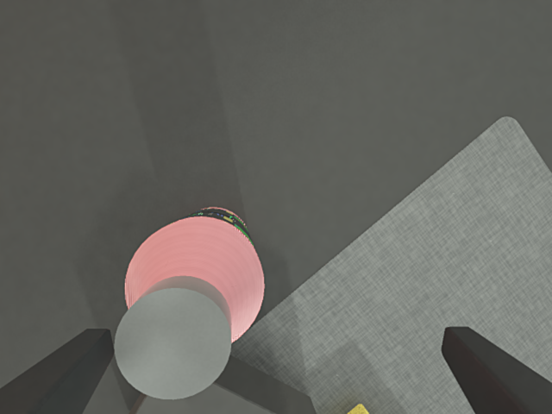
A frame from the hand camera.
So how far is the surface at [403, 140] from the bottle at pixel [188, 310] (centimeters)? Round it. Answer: 24
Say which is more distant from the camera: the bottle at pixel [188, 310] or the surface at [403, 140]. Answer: surface at [403, 140]
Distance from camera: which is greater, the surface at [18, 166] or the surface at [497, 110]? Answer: surface at [497, 110]
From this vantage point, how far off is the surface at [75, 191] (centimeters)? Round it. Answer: 24
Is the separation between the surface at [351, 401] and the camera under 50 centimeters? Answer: yes
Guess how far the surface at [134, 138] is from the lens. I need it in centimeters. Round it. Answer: 25
